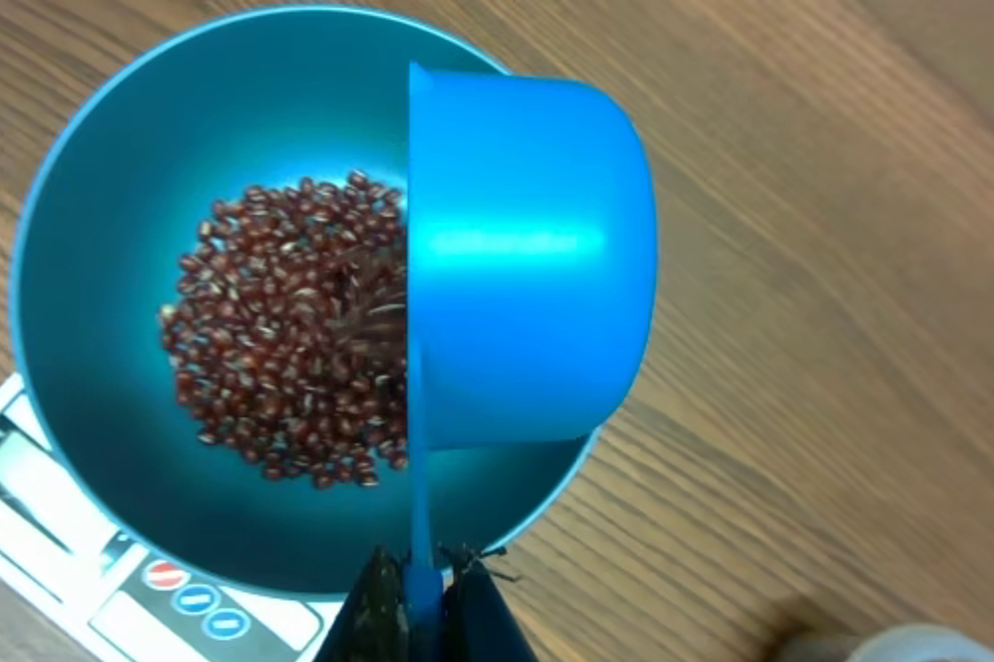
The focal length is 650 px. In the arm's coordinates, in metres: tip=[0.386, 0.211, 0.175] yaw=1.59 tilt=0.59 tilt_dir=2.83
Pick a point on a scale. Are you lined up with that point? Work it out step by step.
Scale: pixel (213, 645)
Going straight down, the gripper lands at: (364, 505)
Offset right in the picture ≈ -0.052 m
Offset up in the picture ≈ -0.054 m
Picture right, in the arm's axes = (cos(yaw), sin(yaw)) = (cos(1.59), sin(1.59)) = (-0.019, 1.000)
Picture up, in the arm's axes = (-sin(yaw), cos(yaw)) = (-1.000, -0.019)
Move = offset right × picture right + offset up × picture up = -0.052 × (-0.019, 1.000) + (-0.054) × (-1.000, -0.019) = (0.055, -0.051) m
Target = tip + move = (0.386, 0.211) + (0.055, -0.051) = (0.441, 0.160) m
Length of the move = √(0.055² + (-0.051)²) = 0.075 m
Lined up (within 0.02 m)? 0.075 ≥ 0.02, so no
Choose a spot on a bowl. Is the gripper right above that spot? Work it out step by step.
Bowl: pixel (265, 100)
Going straight down, the gripper lands at: (364, 505)
Offset right in the picture ≈ -0.037 m
Offset up in the picture ≈ 0.133 m
Picture right, in the arm's axes = (cos(yaw), sin(yaw)) = (cos(1.59), sin(1.59)) = (-0.019, 1.000)
Picture up, in the arm's axes = (-sin(yaw), cos(yaw)) = (-1.000, -0.019)
Move = offset right × picture right + offset up × picture up = -0.037 × (-0.019, 1.000) + 0.133 × (-1.000, -0.019) = (-0.132, -0.040) m
Target = tip + move = (0.386, 0.211) + (-0.132, -0.040) = (0.254, 0.171) m
Length of the move = √((-0.132)² + (-0.040)²) = 0.138 m
Lined up (within 0.02 m)? 0.138 ≥ 0.02, so no
